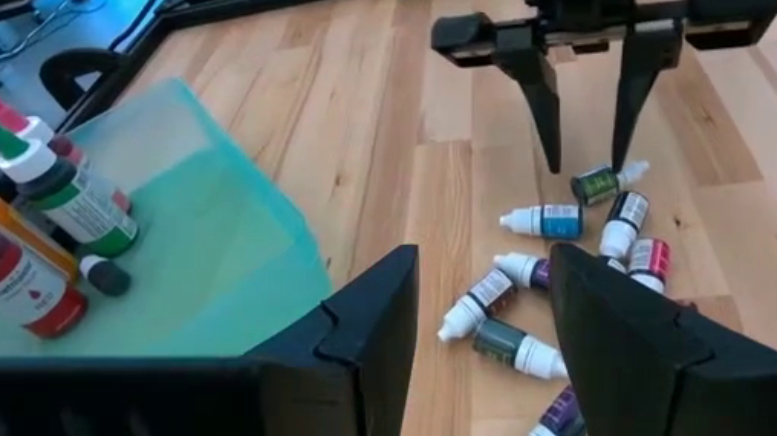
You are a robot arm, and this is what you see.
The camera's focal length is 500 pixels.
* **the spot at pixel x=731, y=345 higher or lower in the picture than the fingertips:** lower
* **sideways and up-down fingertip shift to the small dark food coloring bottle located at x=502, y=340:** 1 inch right, 4 inches down
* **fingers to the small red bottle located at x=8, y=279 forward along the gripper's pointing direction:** 6 inches
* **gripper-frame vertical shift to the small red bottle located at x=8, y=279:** 4 inches down
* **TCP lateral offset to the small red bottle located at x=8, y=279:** 11 inches left
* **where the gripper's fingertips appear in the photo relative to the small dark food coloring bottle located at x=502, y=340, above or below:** above
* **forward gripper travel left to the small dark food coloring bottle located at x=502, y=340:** 4 inches
